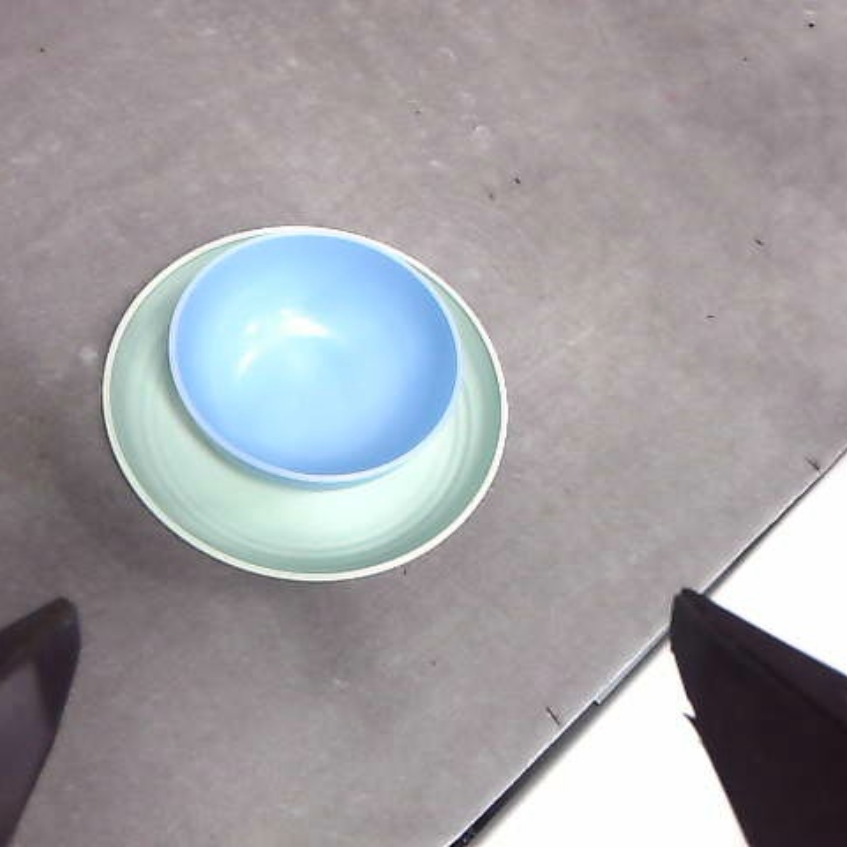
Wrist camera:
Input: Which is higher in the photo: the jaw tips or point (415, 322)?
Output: point (415, 322)
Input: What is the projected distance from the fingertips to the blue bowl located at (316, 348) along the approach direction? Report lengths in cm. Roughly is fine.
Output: 31cm
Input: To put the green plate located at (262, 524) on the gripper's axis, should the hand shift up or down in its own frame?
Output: down
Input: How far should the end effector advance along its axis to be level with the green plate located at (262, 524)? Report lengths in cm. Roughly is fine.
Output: 23cm
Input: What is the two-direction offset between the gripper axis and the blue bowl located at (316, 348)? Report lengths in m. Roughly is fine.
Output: 0.03m left and 0.04m down
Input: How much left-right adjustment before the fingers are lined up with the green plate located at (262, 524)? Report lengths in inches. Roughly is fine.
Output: 2in left
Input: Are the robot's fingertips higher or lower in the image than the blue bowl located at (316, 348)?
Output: lower
